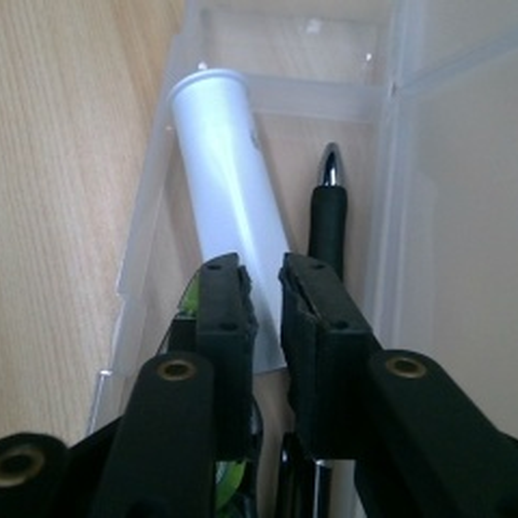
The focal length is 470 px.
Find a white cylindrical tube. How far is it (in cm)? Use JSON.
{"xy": [236, 210], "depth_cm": 12.5}
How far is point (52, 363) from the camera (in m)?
0.149
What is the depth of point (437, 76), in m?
0.164
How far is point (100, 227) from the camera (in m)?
0.159
